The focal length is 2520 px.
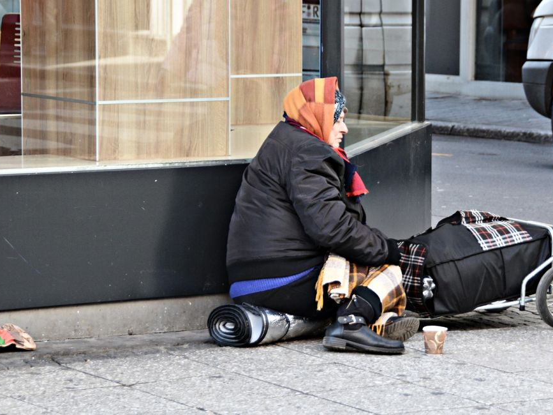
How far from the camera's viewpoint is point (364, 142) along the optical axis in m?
13.6

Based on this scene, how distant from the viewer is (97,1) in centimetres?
1107

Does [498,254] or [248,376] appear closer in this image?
[248,376]

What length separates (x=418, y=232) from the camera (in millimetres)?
14542

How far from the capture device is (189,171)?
36.6 ft

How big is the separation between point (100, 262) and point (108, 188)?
31cm

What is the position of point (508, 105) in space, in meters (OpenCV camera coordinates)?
(3.53, -1.56, 38.35)

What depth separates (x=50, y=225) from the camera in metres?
10.5

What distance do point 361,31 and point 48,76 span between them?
2.76 metres

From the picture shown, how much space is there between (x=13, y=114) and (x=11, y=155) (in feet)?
1.63

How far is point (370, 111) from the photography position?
46.5ft

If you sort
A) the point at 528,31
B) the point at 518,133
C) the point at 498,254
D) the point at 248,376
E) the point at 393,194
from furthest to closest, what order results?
the point at 528,31, the point at 518,133, the point at 393,194, the point at 498,254, the point at 248,376

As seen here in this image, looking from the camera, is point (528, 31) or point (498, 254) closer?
point (498, 254)

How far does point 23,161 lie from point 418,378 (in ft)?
7.62

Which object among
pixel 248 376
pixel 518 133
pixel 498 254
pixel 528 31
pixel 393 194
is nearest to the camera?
pixel 248 376

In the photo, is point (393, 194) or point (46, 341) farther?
point (393, 194)

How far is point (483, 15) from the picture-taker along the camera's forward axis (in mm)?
40912

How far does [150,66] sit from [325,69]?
6.09 feet

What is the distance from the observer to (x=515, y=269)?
37.1 feet

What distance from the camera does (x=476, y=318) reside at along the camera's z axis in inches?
476

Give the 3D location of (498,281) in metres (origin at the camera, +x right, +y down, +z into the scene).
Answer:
(0.99, 0.33, 11.23)

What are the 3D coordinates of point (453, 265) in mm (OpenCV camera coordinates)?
(772, 255, 11011)

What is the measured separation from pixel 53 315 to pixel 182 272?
28.9 inches
